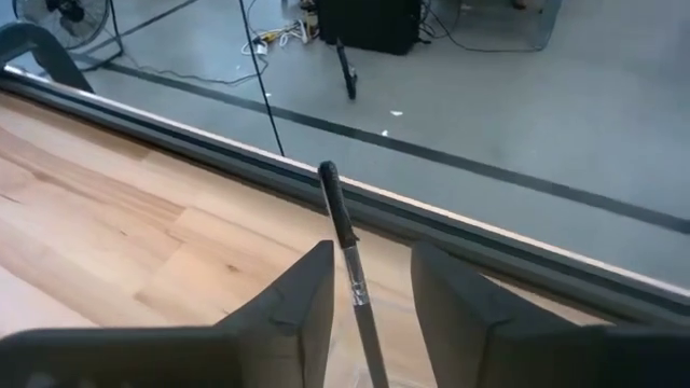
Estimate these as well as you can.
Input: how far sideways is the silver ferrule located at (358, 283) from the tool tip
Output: 0.5 cm to the left
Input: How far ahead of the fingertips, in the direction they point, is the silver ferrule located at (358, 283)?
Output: about 0.6 cm
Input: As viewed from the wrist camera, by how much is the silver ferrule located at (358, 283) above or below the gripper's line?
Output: 1.5 cm down
